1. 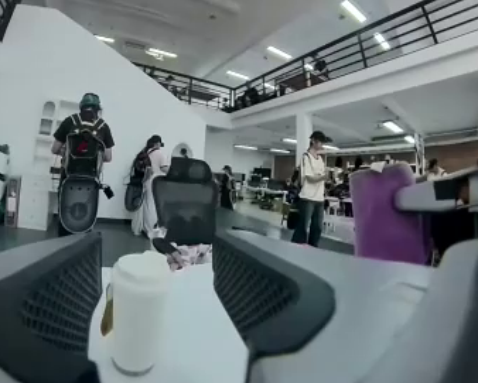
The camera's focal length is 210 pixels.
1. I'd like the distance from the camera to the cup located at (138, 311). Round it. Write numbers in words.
Twenty-seven centimetres.
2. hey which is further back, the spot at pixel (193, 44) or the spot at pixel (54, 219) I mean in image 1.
The spot at pixel (193, 44).
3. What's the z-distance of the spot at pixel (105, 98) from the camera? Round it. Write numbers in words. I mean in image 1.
Two hundred seventy-two centimetres.
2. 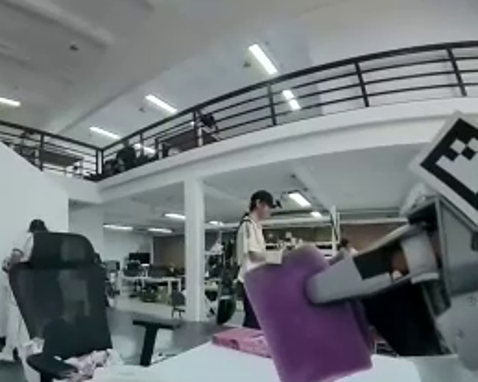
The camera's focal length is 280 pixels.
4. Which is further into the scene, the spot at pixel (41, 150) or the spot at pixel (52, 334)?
The spot at pixel (41, 150).
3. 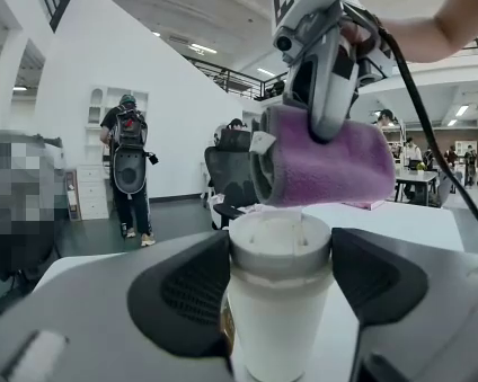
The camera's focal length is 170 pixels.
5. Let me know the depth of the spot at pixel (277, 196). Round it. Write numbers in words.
Eleven centimetres.
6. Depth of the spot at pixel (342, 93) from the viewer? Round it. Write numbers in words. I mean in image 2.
Four hundred eighty-six centimetres.
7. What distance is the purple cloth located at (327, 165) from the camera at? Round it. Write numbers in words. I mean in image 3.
Eleven centimetres.
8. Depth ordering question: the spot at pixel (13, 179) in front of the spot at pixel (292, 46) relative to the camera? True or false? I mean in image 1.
True.
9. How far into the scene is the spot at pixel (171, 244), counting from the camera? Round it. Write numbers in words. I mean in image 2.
Seven hundred ninety-six centimetres.
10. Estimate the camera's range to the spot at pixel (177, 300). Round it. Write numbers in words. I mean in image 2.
Five hundred five centimetres.
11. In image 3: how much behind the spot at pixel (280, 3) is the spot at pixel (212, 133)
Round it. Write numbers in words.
Three hundred forty-five centimetres.
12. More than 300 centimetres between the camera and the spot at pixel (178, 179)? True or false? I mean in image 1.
False.
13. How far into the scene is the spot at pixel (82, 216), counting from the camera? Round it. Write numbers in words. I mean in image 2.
Six hundred nineteen centimetres.
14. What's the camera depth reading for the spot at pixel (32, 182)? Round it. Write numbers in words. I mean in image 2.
Three hundred seven centimetres.
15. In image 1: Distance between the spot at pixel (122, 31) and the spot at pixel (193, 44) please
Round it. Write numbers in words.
Two hundred eighty-three centimetres.
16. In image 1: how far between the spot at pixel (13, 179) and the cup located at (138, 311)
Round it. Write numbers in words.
Three hundred three centimetres.
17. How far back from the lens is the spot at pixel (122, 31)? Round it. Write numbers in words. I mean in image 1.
Five hundred forty-one centimetres.
